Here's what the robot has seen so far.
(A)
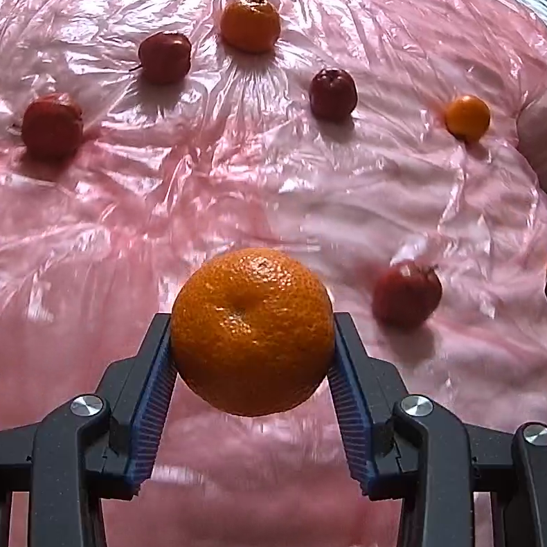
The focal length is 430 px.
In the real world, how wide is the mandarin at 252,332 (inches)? My estimate is 1.6 inches.
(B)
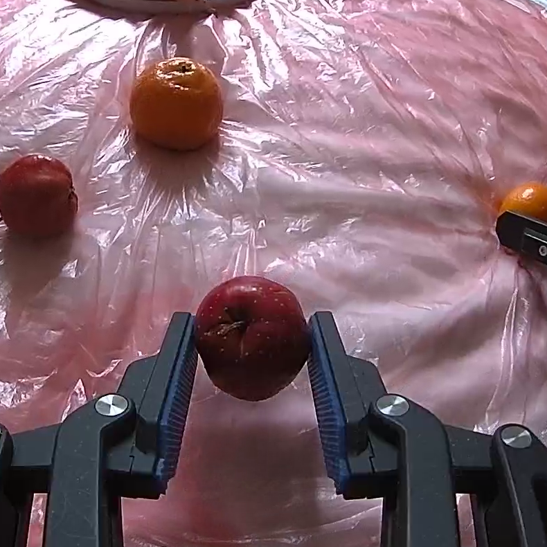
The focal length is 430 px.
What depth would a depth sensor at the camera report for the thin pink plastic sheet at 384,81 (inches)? Looks like 9.5 inches.
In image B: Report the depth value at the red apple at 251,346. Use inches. Depth: 3.9 inches.
